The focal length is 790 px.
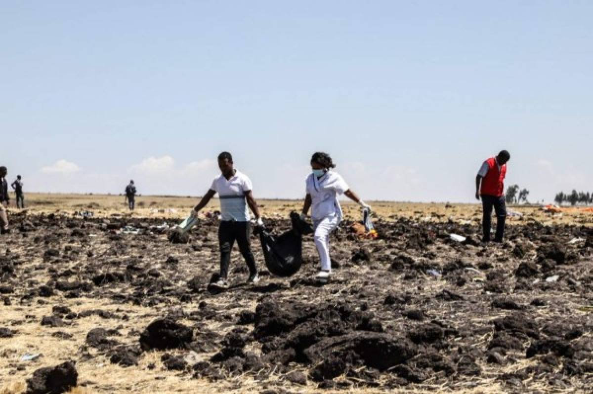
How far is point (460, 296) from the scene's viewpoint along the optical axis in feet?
31.8

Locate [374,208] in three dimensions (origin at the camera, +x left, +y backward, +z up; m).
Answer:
(-4.84, -49.25, -0.69)

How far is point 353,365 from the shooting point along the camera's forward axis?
7.22m

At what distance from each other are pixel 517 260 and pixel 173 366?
7632mm

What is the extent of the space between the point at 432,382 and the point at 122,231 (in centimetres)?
1415

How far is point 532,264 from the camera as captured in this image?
39.3 ft

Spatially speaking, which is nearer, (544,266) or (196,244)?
(544,266)

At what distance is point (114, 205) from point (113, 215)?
24.0m

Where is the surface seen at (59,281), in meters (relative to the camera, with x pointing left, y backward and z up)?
(3.89, -12.99, -1.38)

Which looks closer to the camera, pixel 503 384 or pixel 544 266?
pixel 503 384

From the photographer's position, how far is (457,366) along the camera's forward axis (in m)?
7.09

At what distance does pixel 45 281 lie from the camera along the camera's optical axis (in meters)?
13.2

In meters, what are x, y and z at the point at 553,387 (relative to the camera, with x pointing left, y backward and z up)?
(-2.13, -6.55, -1.58)

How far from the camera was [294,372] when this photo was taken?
7227mm

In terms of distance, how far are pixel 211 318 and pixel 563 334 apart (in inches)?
158

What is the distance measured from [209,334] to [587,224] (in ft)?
68.3

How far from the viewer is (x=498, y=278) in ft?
37.5

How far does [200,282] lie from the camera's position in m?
12.2

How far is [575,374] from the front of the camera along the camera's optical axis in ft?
22.3

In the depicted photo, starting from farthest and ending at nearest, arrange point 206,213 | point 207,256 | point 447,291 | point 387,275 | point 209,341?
point 206,213, point 207,256, point 387,275, point 447,291, point 209,341

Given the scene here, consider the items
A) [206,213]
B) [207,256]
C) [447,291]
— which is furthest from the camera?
[206,213]

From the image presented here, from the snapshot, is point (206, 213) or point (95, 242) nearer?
point (95, 242)

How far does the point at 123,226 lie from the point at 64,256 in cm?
600
